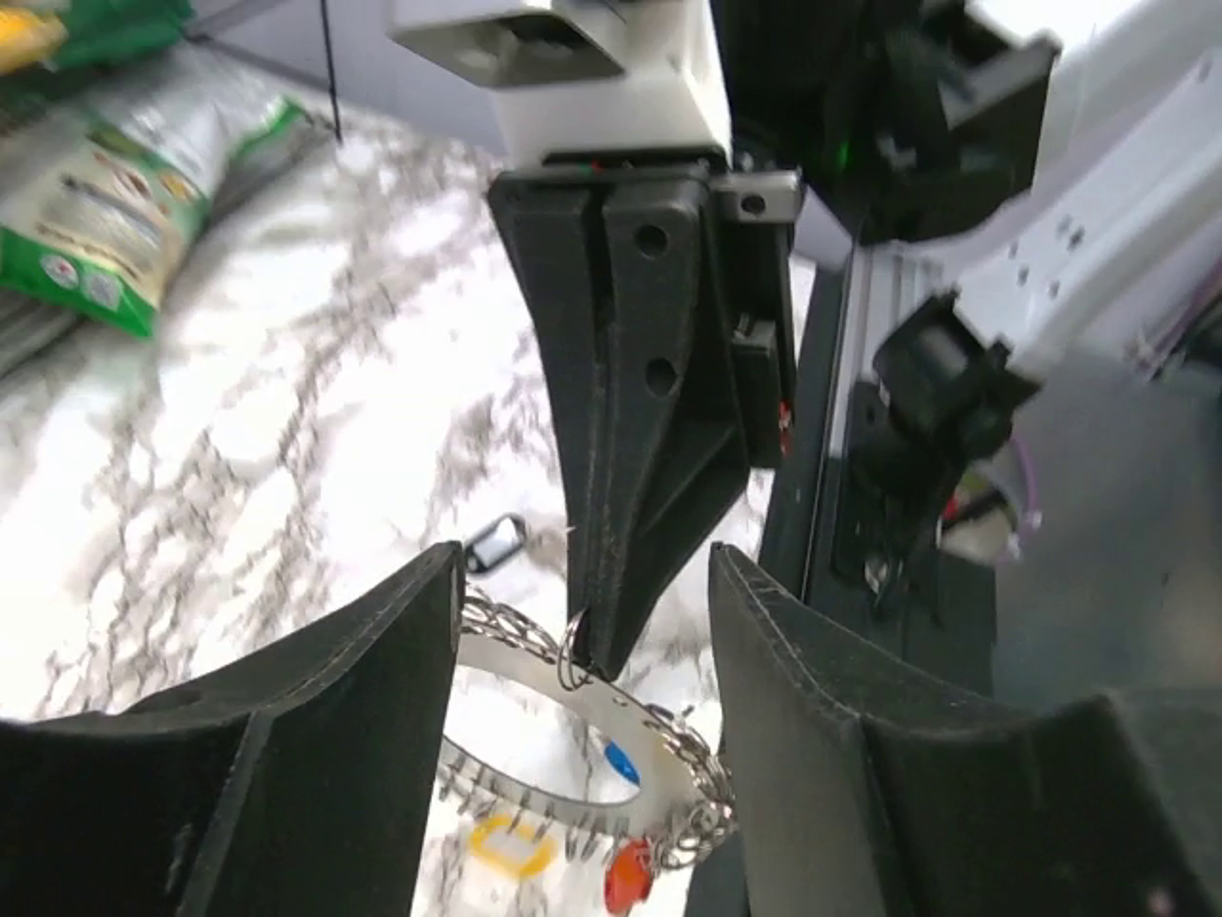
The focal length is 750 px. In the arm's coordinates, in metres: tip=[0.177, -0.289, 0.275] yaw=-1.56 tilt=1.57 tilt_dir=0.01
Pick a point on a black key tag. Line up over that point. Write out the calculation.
Black key tag: pixel (499, 543)
Going straight down, the gripper lands at: (499, 857)
Gap right in the image ≈ -0.016 m
Gap up in the image ≈ 0.174 m
Image right, in the arm's axes = (cos(yaw), sin(yaw)) = (cos(-1.56), sin(-1.56)) = (0.011, -1.000)
Image up, in the arm's axes = (-sin(yaw), cos(yaw)) = (1.000, 0.011)
Move = gap right · image right + gap up · image up = -0.016 · (0.011, -1.000) + 0.174 · (1.000, 0.011) = (0.174, 0.018) m
Target = tip + move = (0.177, -0.289) + (0.174, 0.018) = (0.351, -0.271) m
Length of the move = √(0.174² + 0.018²) = 0.175 m
Lined up before the move (within 0.02 m)? 0.175 ≥ 0.02, so no
